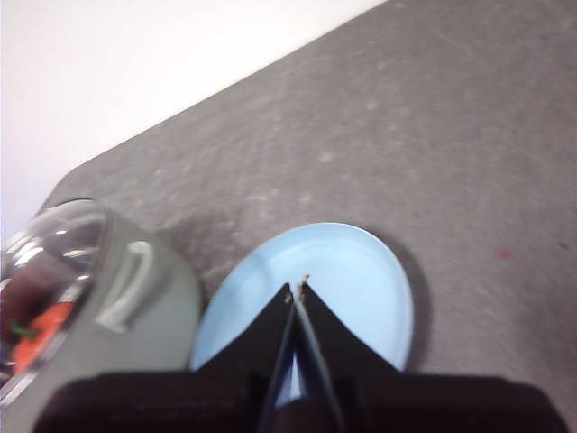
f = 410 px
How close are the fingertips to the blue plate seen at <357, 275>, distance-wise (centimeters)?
About 22 cm straight-line.
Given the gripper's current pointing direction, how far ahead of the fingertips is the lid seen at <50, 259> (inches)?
11 in from the fingertips.
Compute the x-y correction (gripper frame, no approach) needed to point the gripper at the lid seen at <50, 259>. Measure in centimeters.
Go 26 cm left and 13 cm down.
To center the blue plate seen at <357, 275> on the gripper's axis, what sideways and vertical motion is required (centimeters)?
You'd move 5 cm right and 10 cm down.
